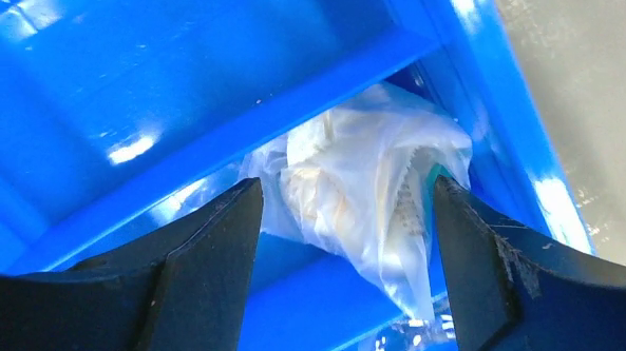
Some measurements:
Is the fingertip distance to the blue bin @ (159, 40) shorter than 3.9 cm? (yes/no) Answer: no
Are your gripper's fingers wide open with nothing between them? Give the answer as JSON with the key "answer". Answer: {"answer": "no"}
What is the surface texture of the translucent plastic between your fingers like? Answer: Crinkled and wrinkly
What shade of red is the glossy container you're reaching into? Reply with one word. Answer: Blue
